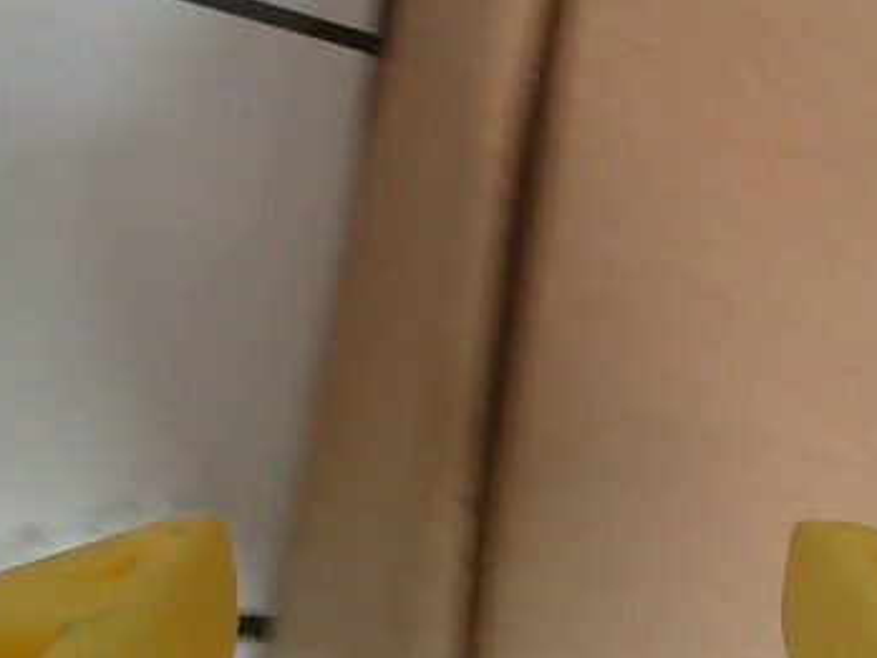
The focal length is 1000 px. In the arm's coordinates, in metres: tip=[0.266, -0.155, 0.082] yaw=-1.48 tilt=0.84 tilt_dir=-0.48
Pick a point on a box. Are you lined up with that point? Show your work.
Box: at (777, 213)
Going straight down, the gripper lands at: (255, 510)
Gap right in the picture ~ 0.063 m
Gap up in the picture ~ 0.045 m
Picture right, in the arm's axes = (cos(yaw), sin(yaw)) = (cos(-1.48), sin(-1.48)) = (0.091, -0.996)
Picture up, in the arm's axes = (-sin(yaw), cos(yaw)) = (0.996, 0.091)
Move = gap right * picture right + gap up * picture up = 0.063 * (0.091, -0.996) + 0.045 * (0.996, 0.091) = (0.051, -0.059) m
Goal = tip + move = (0.266, -0.155) + (0.051, -0.059) = (0.317, -0.214) m
Length of the move = sqrt(0.051**2 + (-0.059)**2) = 0.078 m
Lined up (within 0.02 m)? 0.078 >= 0.02, so no
